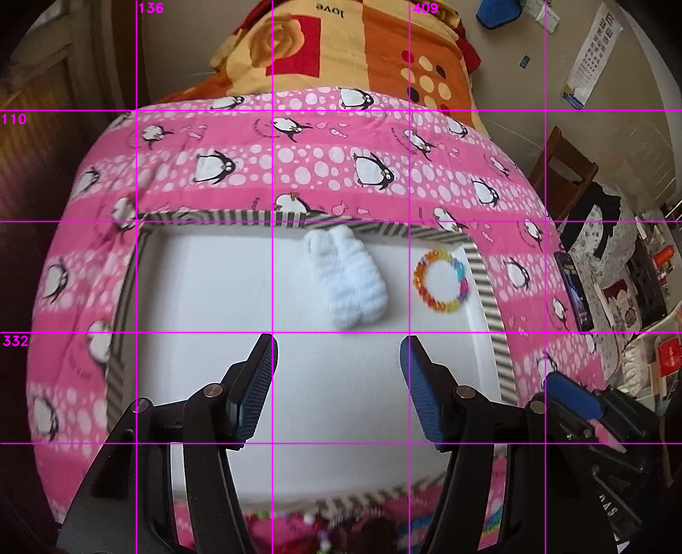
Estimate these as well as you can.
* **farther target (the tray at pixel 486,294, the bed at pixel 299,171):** The bed.
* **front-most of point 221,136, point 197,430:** Point 197,430.
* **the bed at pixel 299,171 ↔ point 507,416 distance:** 29.2 cm.
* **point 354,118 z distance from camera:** 32.3 cm.
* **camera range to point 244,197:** 25.4 cm.
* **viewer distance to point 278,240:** 23.9 cm.
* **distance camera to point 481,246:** 30.9 cm.
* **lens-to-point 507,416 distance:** 6.4 cm.
